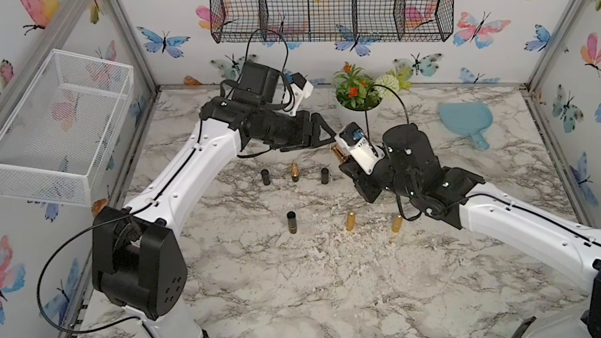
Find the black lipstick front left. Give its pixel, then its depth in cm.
(293, 225), 90.5 cm
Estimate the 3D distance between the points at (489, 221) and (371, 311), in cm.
40.2
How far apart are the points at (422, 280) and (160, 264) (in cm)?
60.7
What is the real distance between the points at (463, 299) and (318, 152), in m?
0.49
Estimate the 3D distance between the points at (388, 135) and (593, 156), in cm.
71.7
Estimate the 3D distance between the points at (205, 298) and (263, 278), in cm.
12.6
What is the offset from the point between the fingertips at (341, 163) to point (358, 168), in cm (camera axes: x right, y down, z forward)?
2.6, -0.1, -9.4
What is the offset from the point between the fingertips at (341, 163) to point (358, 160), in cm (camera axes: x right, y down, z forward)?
2.5, -1.6, -9.8
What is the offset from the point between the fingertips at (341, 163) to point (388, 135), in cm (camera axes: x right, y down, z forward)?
6.7, -6.3, -16.5
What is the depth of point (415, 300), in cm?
84.2
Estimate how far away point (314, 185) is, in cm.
102.2
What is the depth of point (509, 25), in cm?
111.4
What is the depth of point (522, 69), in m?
1.21
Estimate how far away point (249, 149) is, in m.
1.09
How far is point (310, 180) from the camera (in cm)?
102.4
